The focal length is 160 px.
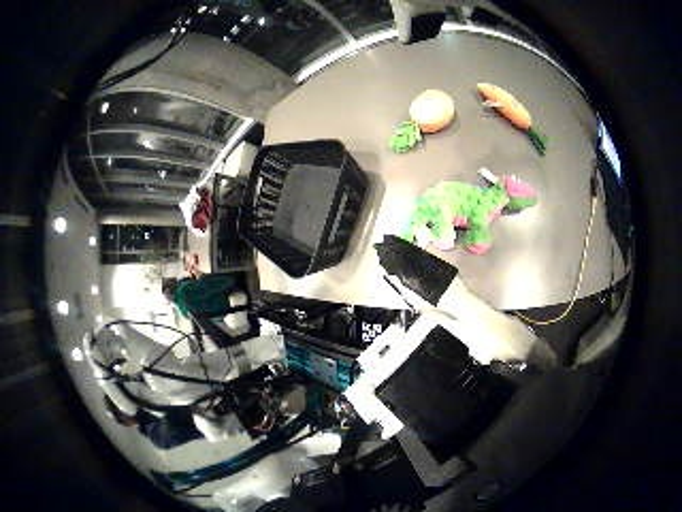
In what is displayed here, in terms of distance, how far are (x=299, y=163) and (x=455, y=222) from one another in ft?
1.59

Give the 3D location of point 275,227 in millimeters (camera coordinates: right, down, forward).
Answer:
(-234, -94, 577)

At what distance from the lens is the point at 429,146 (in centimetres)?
29.3

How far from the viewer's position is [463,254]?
0.879 feet

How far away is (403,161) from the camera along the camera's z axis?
0.33 meters

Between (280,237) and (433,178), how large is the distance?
1.654ft

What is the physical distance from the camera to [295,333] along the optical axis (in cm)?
45.3

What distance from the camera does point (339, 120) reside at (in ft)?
1.39

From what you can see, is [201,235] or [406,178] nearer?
[406,178]

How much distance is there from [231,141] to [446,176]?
127.18 inches

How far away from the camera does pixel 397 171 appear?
0.34 metres

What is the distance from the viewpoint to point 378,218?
36.8cm

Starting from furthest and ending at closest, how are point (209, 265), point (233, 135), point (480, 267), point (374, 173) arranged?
point (233, 135) → point (209, 265) → point (374, 173) → point (480, 267)

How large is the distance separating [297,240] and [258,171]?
0.877 feet

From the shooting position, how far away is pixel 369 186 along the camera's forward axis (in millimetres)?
379

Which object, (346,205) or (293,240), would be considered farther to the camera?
(293,240)

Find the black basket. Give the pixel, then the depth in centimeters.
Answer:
[303,203], 49.7 centimeters

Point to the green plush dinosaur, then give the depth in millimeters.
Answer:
[465,212], 218 millimeters

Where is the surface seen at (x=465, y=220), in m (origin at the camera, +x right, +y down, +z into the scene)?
(0.220, -0.054, 0.230)
